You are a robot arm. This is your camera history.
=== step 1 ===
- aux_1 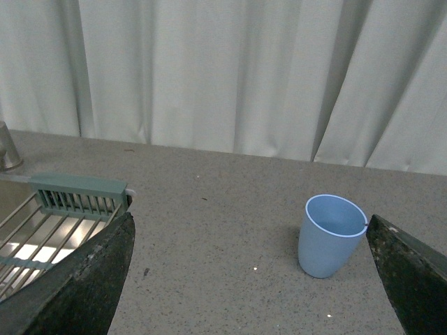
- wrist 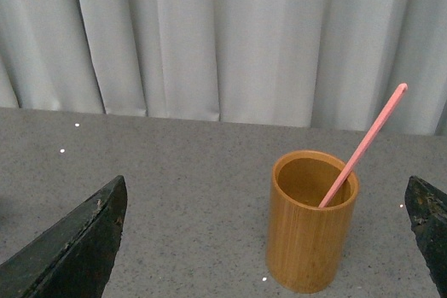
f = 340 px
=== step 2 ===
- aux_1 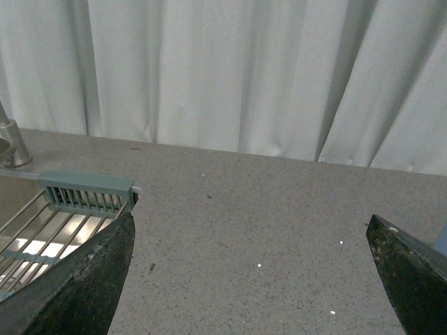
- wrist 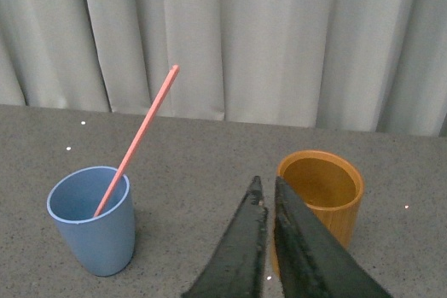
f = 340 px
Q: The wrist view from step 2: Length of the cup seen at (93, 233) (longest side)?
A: 119 millimetres
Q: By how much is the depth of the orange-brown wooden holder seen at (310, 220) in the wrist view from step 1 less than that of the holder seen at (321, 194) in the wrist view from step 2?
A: 72 millimetres
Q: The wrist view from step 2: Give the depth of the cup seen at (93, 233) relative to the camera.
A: 323 millimetres
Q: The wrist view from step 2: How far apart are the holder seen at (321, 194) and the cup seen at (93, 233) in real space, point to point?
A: 238 millimetres
